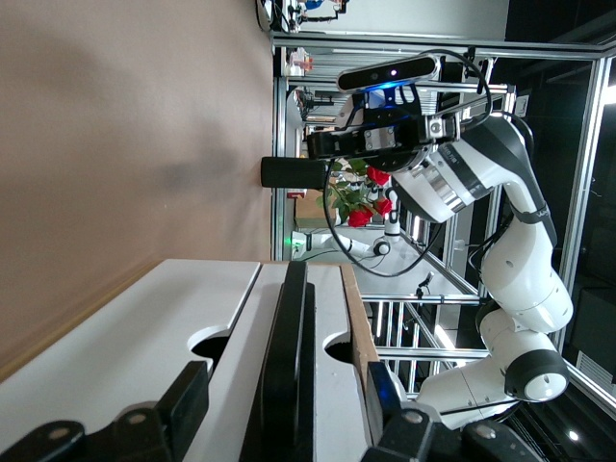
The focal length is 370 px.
Is the surface at (133,447) in excess of 19 centimetres from the lens?
=> No.
From the camera, how far is the surface at (514,397)?
=> ~58.4 centimetres.
How far does the surface at (381,70) lie from the point of view of this shot?
=> ~41.0 centimetres.
What's the spatial distance between the surface at (133,447) and the surface at (381,70)?
=> ~41.3 centimetres.
camera-to-surface at (73,401) minus camera-to-surface at (263,433)?
=> ~3.1 centimetres.
In three-dimensional space, how far apart are the surface at (514,397) and the surface at (263,433)?
=> ~58.5 centimetres.
Check whether the surface at (137,15) lies at a greater depth than the surface at (178,67).
=> No.
